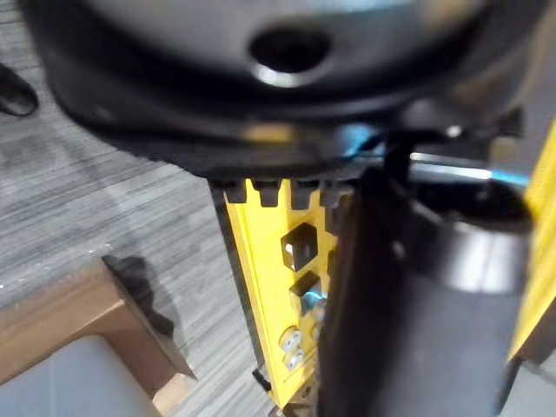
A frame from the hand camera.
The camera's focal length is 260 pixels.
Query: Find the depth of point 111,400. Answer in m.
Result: About 0.39 metres.
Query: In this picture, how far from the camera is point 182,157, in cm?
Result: Close to 6 centimetres.
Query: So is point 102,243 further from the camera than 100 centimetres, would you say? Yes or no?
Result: No
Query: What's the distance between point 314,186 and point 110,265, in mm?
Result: Estimated: 790 millimetres.
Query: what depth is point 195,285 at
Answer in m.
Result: Maybe 0.95 metres.
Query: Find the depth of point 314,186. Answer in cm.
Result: Depth: 12 centimetres.
